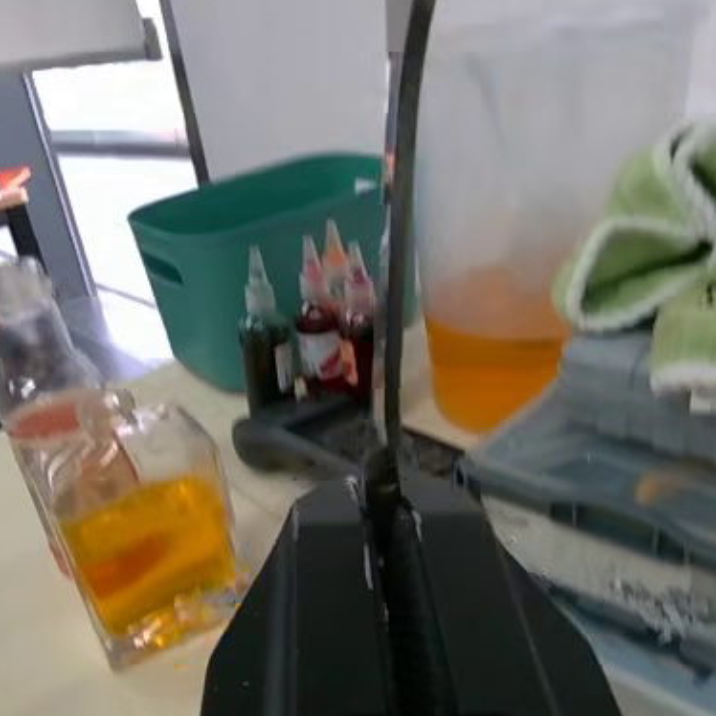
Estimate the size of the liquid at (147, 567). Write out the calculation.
Physical span ≈ 8.0 cm
Edge pixels: (87, 592), (231, 535)
Apparent span = sqrt((231 - 87)^2 + (592 - 535)^2) = 155 px
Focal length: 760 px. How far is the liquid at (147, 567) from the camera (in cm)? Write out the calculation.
Depth = focal length * physical span / apparent span = 760 * 8.0 / 155 = 39.2 cm
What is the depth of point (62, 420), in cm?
42.5
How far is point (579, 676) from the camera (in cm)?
6.4
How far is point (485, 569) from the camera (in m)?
0.07
